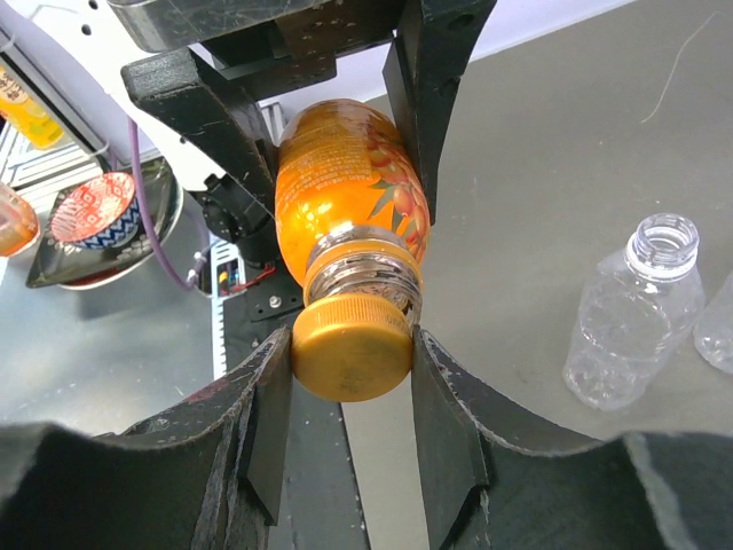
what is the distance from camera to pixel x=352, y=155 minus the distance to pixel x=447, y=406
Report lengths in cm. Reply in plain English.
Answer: Estimated 7.8 centimetres.
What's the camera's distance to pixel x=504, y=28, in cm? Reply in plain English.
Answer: About 71.7 centimetres from the camera.
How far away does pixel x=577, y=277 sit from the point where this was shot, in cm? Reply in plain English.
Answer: Approximately 44.7 centimetres.
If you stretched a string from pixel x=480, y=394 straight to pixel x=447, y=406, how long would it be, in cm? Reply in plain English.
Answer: I'd say 1.0 centimetres.
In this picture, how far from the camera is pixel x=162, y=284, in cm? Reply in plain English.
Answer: 58.0 centimetres from the camera.
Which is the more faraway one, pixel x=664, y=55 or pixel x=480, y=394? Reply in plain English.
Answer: That would be pixel x=664, y=55.
